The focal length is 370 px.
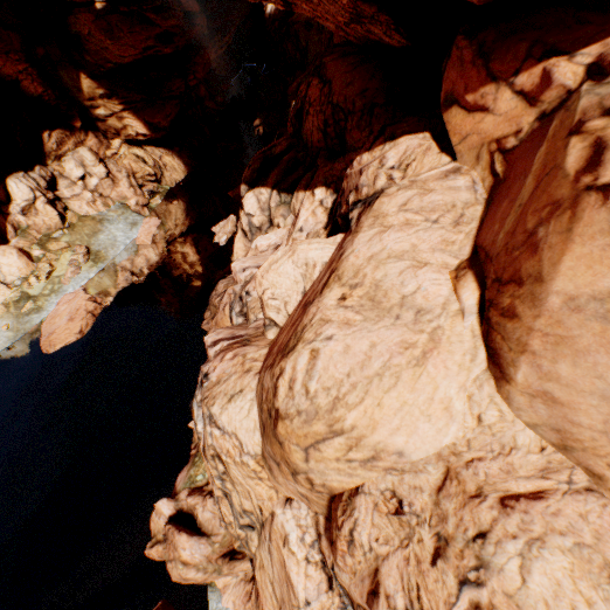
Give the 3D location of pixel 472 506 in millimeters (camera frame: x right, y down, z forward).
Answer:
(2184, 2619, 4869)

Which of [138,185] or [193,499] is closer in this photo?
[193,499]

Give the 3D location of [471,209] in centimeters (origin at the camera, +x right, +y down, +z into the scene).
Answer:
(338, -193, 752)

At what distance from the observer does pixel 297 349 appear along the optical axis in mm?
6736

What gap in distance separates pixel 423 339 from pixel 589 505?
118 inches

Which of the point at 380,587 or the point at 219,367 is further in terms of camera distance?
the point at 219,367

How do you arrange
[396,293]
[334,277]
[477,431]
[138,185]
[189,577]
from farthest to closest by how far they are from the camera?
[138,185] → [189,577] → [334,277] → [396,293] → [477,431]

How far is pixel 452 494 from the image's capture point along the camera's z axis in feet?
16.9

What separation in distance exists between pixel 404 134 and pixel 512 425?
784 centimetres

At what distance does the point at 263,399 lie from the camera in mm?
7650

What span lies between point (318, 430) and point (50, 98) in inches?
1371

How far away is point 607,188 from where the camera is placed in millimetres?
4499

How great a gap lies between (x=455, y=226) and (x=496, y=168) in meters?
1.45

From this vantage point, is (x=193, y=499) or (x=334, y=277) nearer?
(x=334, y=277)

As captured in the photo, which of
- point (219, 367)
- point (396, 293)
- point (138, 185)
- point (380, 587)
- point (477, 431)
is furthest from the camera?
point (138, 185)

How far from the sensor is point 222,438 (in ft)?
28.7

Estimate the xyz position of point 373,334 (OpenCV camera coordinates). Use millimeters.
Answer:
(1201, 521, 6532)

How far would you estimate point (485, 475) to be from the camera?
5.17m

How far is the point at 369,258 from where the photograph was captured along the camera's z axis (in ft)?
24.5

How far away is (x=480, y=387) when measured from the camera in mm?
5887

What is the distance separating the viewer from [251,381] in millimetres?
8745

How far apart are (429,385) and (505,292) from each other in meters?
1.86

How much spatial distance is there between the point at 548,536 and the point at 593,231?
3.65 meters
